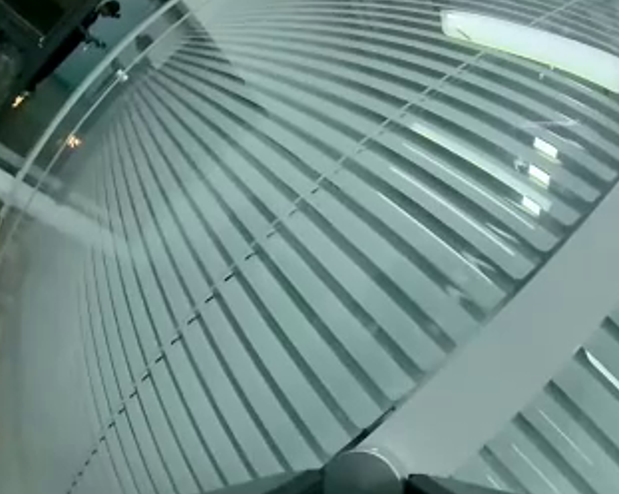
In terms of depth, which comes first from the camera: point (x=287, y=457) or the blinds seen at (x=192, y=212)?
Point (x=287, y=457).
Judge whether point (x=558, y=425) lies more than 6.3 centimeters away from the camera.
Yes.
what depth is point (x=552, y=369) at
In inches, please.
~3.1 inches.
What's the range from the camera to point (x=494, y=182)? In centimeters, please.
~16.6 centimeters.
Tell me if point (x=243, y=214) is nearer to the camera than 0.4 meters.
Yes.
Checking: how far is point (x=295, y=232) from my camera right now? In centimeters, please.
~22.0 centimeters.
